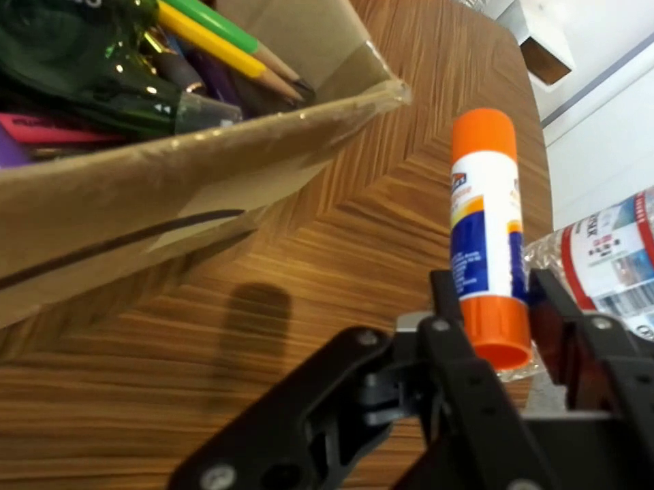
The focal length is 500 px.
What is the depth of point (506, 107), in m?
0.49
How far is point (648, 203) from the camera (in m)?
0.20
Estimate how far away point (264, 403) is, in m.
0.10
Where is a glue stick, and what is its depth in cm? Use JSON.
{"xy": [484, 196], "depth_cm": 17.8}
